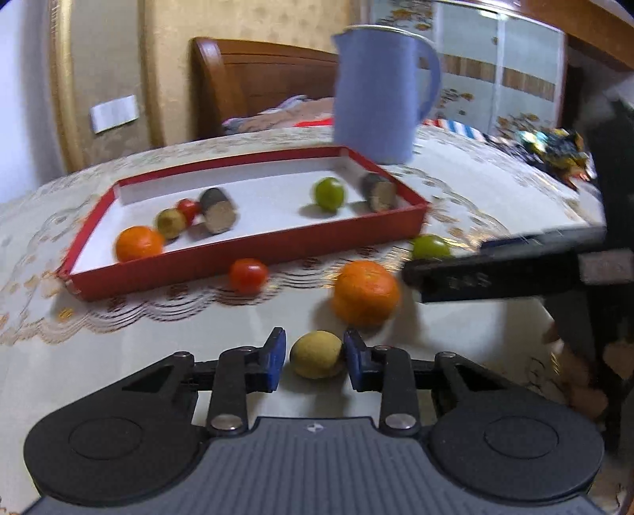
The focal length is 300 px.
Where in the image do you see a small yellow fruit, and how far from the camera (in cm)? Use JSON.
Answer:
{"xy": [317, 354], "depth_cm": 13.6}

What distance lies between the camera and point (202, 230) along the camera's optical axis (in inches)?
10.85

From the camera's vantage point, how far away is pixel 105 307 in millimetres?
189

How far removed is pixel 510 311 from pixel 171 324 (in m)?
0.247

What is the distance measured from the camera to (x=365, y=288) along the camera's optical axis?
17.3cm

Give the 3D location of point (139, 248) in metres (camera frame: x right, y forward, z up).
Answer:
(-0.134, 0.201, 0.011)

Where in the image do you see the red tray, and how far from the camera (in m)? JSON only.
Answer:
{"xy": [255, 252], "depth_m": 0.219}

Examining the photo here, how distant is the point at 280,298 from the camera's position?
0.206m

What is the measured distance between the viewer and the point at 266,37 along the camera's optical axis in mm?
1328

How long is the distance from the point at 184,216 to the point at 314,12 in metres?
2.301

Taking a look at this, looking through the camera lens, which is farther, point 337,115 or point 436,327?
point 337,115

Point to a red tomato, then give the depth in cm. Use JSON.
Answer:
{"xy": [247, 275], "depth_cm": 19.8}

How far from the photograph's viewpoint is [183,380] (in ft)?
0.257

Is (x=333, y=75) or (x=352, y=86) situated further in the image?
(x=333, y=75)

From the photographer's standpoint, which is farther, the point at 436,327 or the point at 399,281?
the point at 399,281

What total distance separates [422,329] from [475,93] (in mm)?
3729

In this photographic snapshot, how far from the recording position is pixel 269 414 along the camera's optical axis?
13.5 centimetres

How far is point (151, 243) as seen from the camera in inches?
8.26

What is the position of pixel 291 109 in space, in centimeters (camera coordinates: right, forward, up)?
(-11.2, 133.2, 76.5)

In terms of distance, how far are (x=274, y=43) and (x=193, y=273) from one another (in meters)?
1.691
